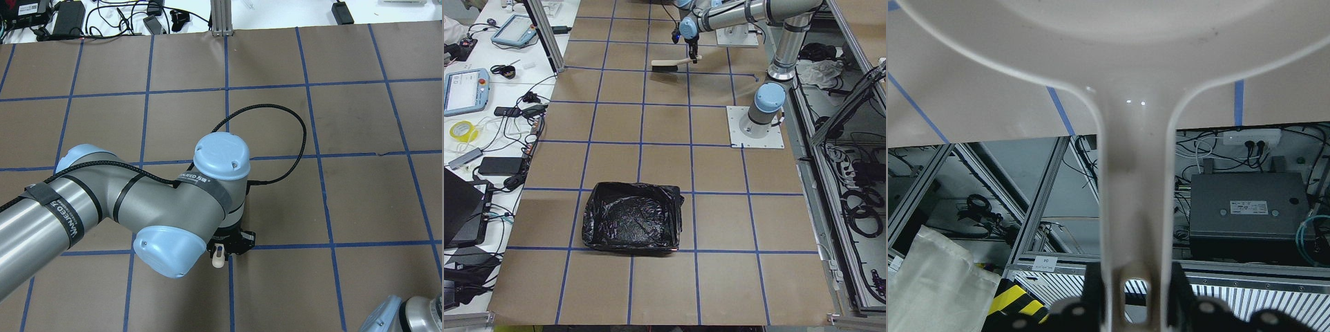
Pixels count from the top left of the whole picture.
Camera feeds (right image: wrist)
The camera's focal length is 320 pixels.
The point at [1193, 172] or the dustpan handle at [1130, 207]: which one is farther away from the camera?
Answer:
the point at [1193, 172]
Distance from the point at [1274, 210] to the dustpan handle at [1130, 207]?
Answer:
approximately 1.243 m
How far from the camera would you say the point at [1074, 14] is?
Answer:
approximately 0.167 m
From the camera's point of view, which is nearer: the point at [1035, 263] or the point at [923, 270]?
Answer:
the point at [1035, 263]
Which is further off, the point at [1028, 282] or the point at [1158, 54]?
Answer:
the point at [1028, 282]
Could you tell me how far apart the point at [1193, 172] and the point at [1035, 263] really are?
Answer:
approximately 0.820 m
For this image, determine the depth of the point at [1274, 210].
Answer:
approximately 1.211 m
What's the spatial distance between the point at [1074, 14] and the point at [1028, 282]?
Answer:
approximately 1.157 m
